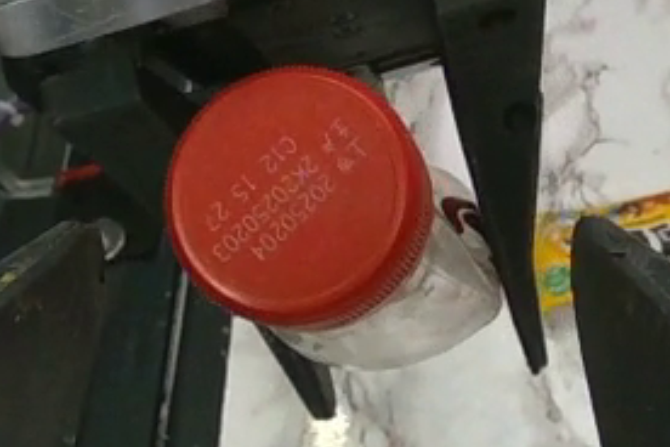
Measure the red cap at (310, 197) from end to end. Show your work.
Physical span ≈ 3.9 cm
Opposite edges: (166, 197), (430, 197)
Span in the image = 430 - 166 = 264 px
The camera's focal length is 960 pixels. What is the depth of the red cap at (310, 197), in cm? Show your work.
Distance from the camera = focal length × physical span / span in the image = 960 × 3.9 / 264 = 14.2 cm
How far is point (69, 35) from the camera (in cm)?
14.1
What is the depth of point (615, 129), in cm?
55.2
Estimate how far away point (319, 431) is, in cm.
48.6
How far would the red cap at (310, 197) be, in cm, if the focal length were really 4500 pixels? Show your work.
Distance from the camera = focal length × physical span / span in the image = 4500 × 3.9 / 264 = 66.5 cm
